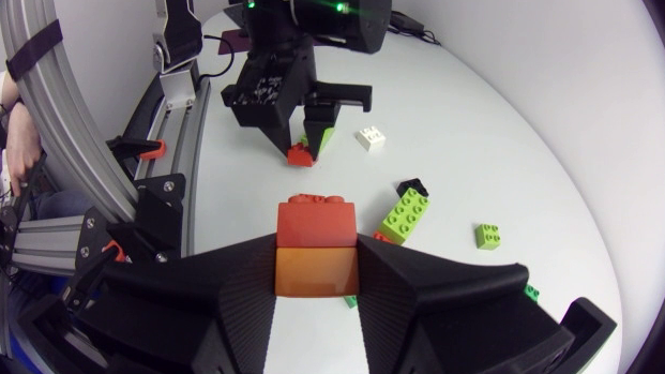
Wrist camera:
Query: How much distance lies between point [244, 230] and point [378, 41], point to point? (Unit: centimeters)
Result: 23.8
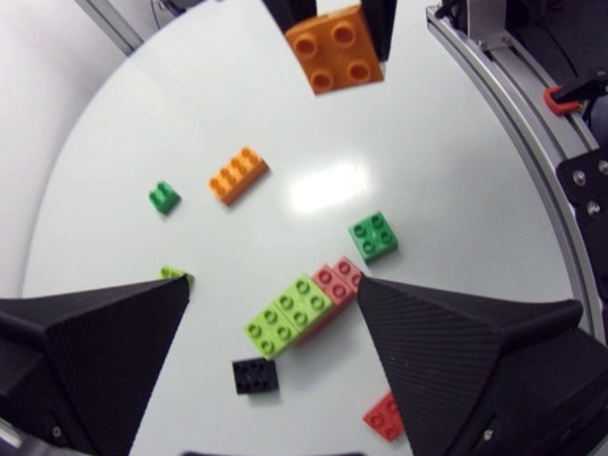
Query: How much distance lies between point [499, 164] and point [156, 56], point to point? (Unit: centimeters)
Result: 73.3
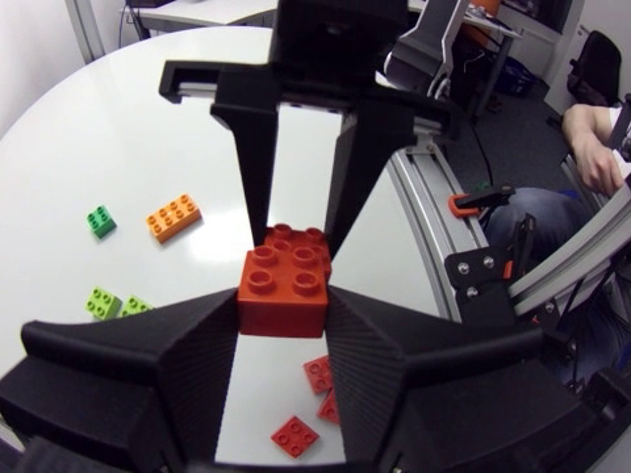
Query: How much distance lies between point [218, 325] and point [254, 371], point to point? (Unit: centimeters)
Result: 22.2
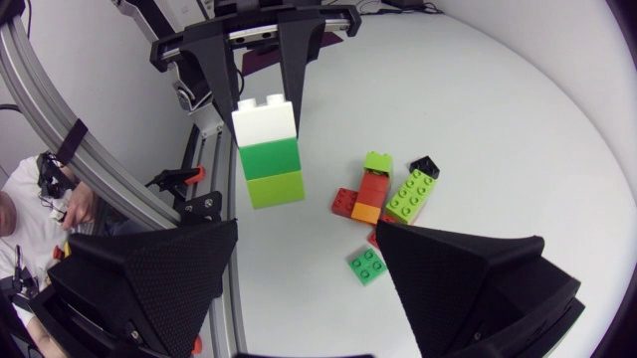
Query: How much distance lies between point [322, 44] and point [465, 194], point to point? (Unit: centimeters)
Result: 62.7
